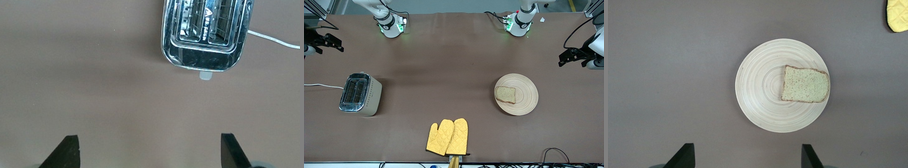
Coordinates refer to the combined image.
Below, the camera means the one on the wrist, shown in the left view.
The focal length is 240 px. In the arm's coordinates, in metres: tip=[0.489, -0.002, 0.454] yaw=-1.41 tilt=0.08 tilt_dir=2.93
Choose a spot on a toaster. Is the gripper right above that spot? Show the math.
Toaster: at (211, 25)
Where the gripper would land: (163, 54)
Gap right in the image: about 0.087 m
Gap up in the image: about 0.052 m
Image right, in the arm's axes = (cos(yaw), sin(yaw)) = (cos(-1.41), sin(-1.41)) = (0.160, -0.987)
Image up, in the arm's axes = (-sin(yaw), cos(yaw)) = (0.987, 0.160)
Move = gap right * image right + gap up * image up = 0.087 * (0.160, -0.987) + 0.052 * (0.987, 0.160) = (0.065, -0.078) m
Target = tip + move = (0.489, -0.002) + (0.065, -0.078) = (0.554, -0.080) m
Length of the move = sqrt(0.065^2 + (-0.078)^2) = 0.102 m
Lined up (within 0.02 m)? 0.102 >= 0.02, so no
